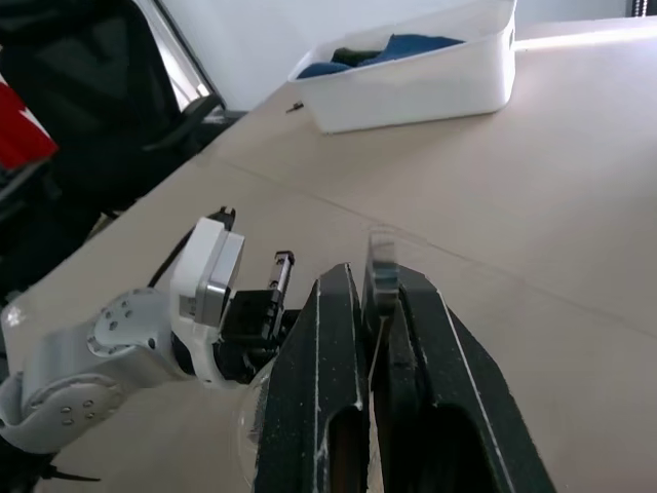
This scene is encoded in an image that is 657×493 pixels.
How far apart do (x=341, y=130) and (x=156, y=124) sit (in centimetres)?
68.8

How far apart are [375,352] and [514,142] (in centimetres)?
38.3

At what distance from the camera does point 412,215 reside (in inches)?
14.88

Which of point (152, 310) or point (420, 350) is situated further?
point (152, 310)

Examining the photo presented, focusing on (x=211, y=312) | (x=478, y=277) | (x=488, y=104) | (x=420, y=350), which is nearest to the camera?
(x=420, y=350)

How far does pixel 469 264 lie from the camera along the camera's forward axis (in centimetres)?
31.3

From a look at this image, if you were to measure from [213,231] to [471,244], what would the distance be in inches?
8.21

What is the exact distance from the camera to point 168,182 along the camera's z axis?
68.5 centimetres

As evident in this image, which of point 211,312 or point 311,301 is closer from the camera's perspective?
point 311,301

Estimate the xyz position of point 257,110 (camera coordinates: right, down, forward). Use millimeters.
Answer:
(-122, -248, 733)

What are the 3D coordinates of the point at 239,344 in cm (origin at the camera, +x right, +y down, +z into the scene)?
(-4.7, 5.4, 22.3)

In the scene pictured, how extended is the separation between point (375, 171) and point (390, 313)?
399 mm

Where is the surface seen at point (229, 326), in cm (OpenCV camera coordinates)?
(-5.2, 4.4, 22.3)

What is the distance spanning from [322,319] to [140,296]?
224 mm

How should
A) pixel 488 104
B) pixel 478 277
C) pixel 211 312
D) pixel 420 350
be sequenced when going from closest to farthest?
pixel 420 350 < pixel 211 312 < pixel 478 277 < pixel 488 104

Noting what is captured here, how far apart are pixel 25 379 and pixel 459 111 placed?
442 millimetres

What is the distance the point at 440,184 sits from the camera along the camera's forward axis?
1.285 ft

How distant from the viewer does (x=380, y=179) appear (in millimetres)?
436

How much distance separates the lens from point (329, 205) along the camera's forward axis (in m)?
0.440

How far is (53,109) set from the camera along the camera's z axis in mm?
1028

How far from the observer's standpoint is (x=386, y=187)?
1.386 feet

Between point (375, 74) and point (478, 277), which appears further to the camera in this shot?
point (375, 74)

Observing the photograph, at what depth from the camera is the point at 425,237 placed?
1.151 ft
